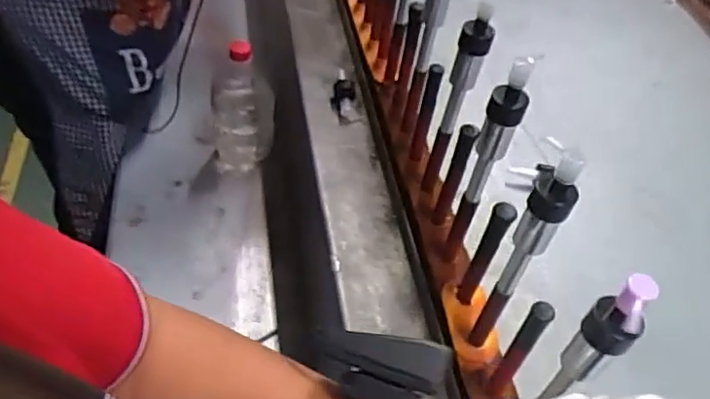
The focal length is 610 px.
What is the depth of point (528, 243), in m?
0.465
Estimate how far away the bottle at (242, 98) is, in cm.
90.1
